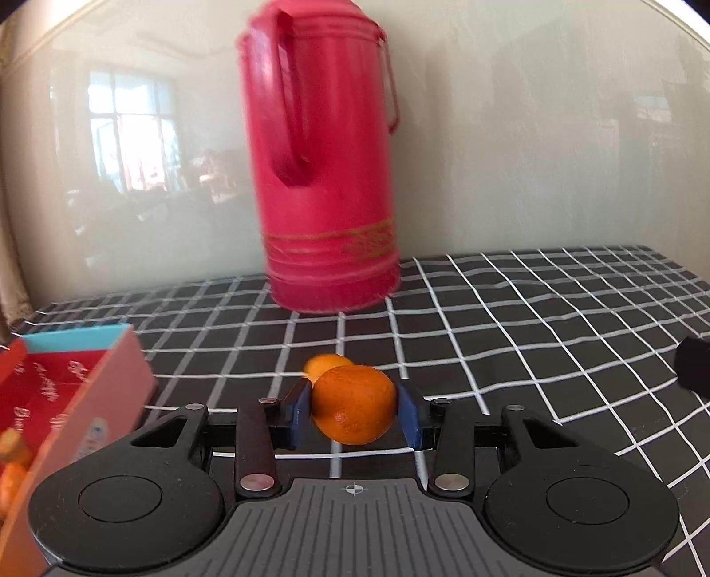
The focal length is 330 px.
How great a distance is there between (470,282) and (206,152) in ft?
1.21

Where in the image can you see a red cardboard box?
(66,399)

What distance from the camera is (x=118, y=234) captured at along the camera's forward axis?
0.41 metres

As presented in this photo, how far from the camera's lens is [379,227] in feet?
1.00

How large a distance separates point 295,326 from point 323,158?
0.15m

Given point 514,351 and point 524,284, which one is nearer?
point 514,351

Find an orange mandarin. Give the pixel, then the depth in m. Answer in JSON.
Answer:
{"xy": [353, 404], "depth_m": 0.125}

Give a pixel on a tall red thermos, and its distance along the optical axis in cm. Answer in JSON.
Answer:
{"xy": [323, 177], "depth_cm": 26.0}

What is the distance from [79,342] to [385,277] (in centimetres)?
29.4

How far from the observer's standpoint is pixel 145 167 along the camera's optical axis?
374mm

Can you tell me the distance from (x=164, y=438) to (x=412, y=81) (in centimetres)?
42.9

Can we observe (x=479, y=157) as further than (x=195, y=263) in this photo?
No

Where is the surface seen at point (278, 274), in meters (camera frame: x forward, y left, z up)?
(0.317, 0.074, 0.031)

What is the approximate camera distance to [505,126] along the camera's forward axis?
1.186 ft

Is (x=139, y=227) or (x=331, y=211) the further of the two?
(x=139, y=227)

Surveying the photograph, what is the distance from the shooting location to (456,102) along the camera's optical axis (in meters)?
0.35

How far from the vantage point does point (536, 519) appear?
45mm

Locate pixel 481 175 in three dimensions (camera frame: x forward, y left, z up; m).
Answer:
(0.392, -0.168, 0.173)

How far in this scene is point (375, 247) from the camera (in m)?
0.31

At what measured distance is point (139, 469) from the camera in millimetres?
56
